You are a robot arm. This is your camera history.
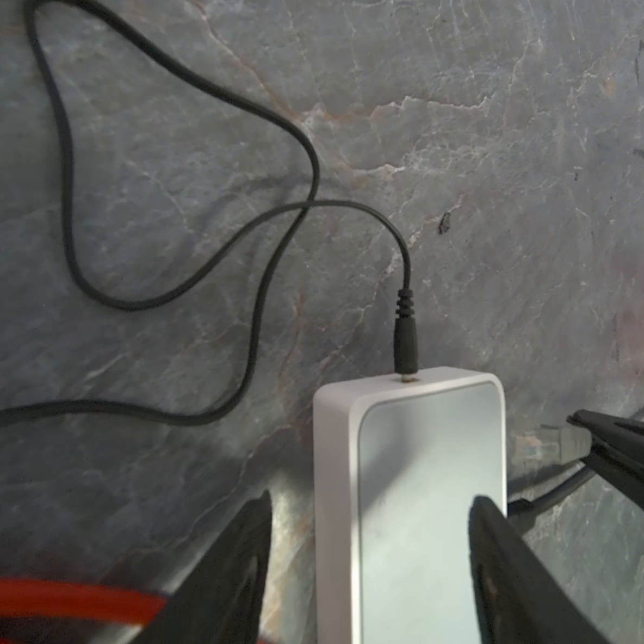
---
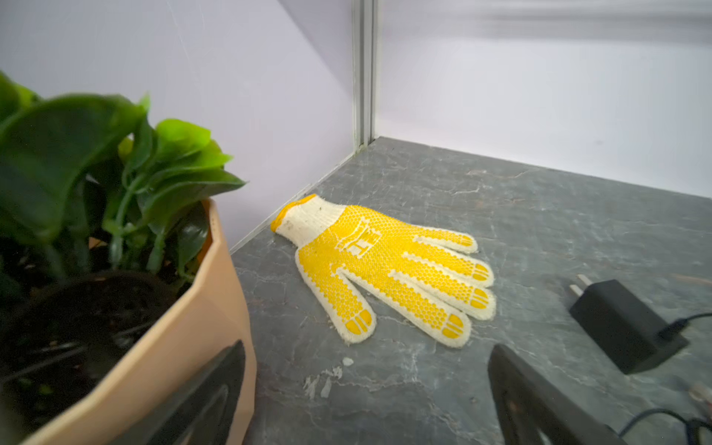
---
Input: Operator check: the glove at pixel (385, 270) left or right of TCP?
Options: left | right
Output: right
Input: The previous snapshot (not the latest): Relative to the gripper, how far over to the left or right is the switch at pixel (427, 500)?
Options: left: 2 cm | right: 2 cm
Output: right: 2 cm
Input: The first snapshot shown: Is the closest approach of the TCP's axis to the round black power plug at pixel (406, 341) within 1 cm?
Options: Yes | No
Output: No
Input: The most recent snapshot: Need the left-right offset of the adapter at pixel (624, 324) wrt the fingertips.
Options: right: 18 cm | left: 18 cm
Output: right: 18 cm
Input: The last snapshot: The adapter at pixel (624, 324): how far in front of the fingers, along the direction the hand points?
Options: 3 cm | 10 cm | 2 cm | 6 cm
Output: 6 cm
